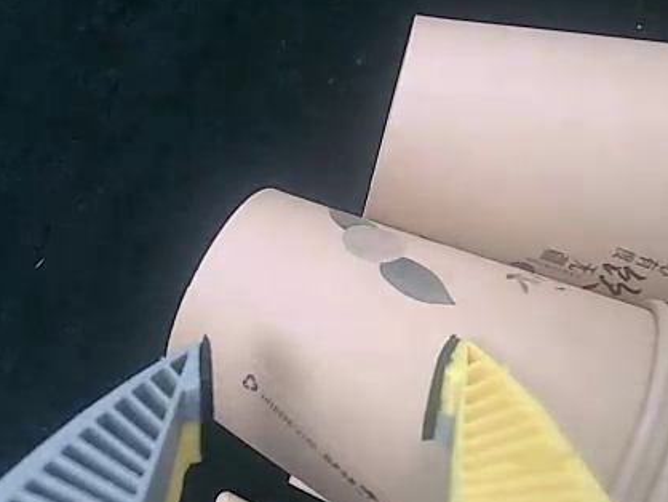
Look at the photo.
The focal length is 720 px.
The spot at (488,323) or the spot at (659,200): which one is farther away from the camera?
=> spot at (659,200)
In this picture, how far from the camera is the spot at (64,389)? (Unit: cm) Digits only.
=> 18.6
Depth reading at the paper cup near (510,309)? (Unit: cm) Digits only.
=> 14.0
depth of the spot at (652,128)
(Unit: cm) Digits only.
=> 15.9
